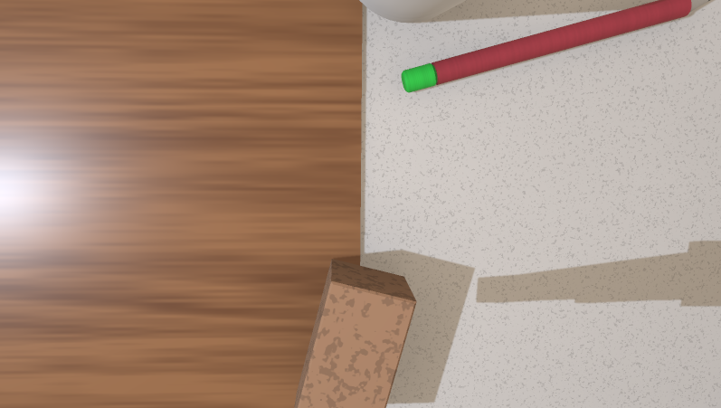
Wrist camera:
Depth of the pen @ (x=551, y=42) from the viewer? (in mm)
187 millimetres
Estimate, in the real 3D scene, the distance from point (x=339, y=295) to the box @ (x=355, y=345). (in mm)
20 millimetres
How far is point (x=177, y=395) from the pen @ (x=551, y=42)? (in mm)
215 millimetres
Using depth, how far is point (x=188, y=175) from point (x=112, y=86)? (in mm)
46 millimetres
